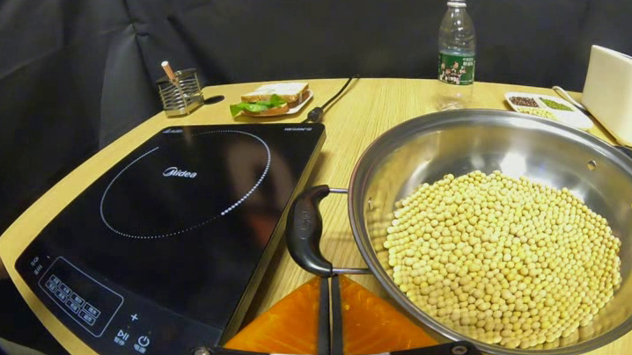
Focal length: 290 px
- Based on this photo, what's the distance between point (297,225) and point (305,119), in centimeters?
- About 34.3 centimeters, straight-line.
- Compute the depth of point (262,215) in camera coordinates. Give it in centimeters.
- Around 20.9 centimeters.
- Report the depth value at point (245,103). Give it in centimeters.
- That's 47.7 centimeters.
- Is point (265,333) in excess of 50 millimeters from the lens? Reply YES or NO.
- YES.
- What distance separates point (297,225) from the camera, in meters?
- It's about 0.169 meters away.
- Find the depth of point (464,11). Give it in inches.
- About 12.7 inches.
